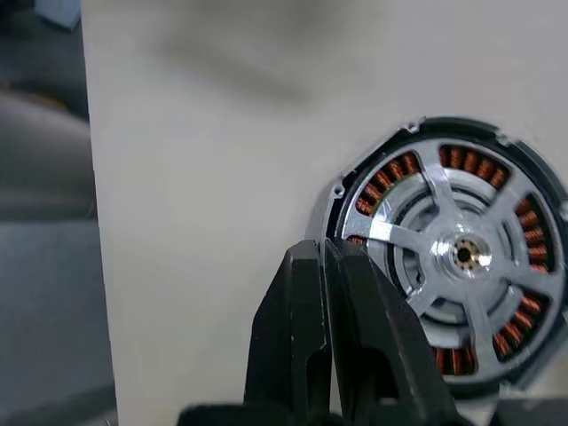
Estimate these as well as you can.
The distance of the surface at [203, 166] from the surface at [265, 170] is about 2.4 cm.
Of the surface at [256, 32] and the surface at [510, 196], the shallower in depth is the surface at [510, 196].
The range from the camera to the surface at [174, 199] is 13.1 cm.
